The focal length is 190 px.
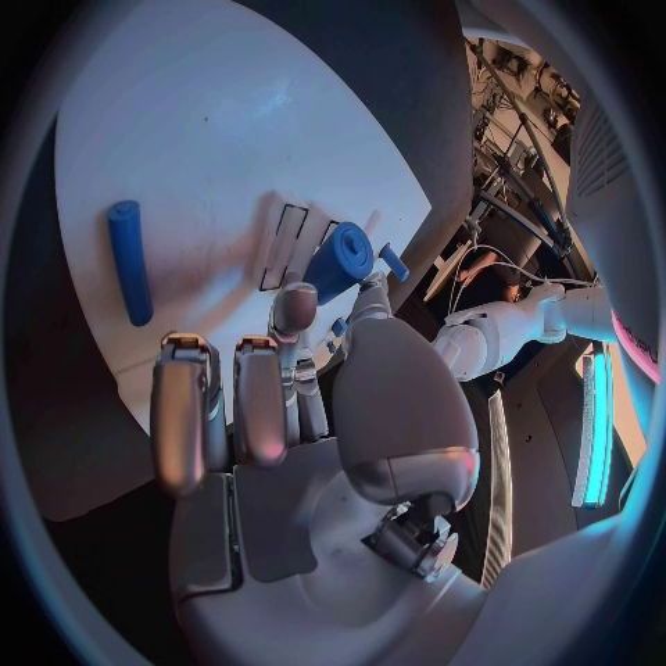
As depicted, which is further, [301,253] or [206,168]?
[301,253]

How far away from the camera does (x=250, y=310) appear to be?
6.00 inches

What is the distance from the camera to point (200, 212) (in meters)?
0.07

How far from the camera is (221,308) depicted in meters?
0.13

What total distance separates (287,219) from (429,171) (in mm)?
209

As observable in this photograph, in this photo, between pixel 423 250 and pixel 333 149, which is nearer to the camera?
pixel 333 149

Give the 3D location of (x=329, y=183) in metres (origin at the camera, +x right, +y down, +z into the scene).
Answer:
(0.001, -0.086, 0.119)

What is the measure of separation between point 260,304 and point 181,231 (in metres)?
0.09

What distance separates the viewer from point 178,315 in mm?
101

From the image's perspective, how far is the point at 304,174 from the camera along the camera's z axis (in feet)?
0.33

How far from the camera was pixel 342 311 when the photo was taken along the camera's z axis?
0.962 feet

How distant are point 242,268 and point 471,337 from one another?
384mm

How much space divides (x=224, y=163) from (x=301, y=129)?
1.76 inches

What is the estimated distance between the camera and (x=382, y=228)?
207 mm

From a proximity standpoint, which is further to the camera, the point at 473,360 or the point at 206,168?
the point at 473,360

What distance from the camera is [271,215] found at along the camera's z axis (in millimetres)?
106

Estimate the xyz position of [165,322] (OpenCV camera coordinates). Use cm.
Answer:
(-10.8, -0.5, 9.6)
